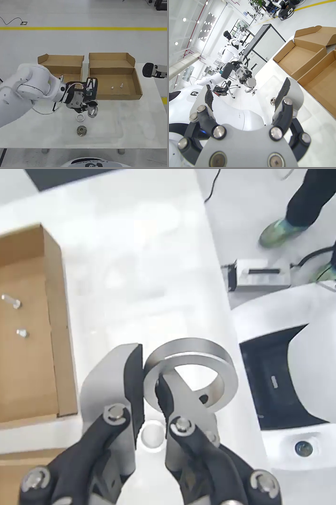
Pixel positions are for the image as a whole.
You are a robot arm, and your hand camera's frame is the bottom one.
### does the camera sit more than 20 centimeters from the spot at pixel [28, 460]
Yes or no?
yes

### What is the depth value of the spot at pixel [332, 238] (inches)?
49 inches

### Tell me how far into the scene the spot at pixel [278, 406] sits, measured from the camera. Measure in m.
0.75 meters

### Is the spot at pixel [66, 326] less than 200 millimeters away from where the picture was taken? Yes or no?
no

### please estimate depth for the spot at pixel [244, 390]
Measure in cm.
35 centimeters

